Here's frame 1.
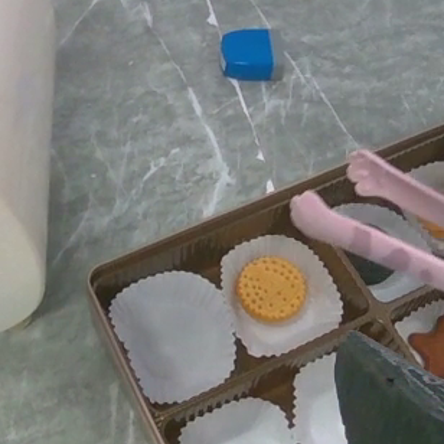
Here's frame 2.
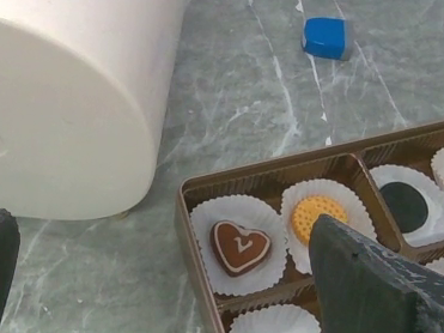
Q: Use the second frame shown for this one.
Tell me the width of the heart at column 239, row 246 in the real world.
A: 4.6 cm
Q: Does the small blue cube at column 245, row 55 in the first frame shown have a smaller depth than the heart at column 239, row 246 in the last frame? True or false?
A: False
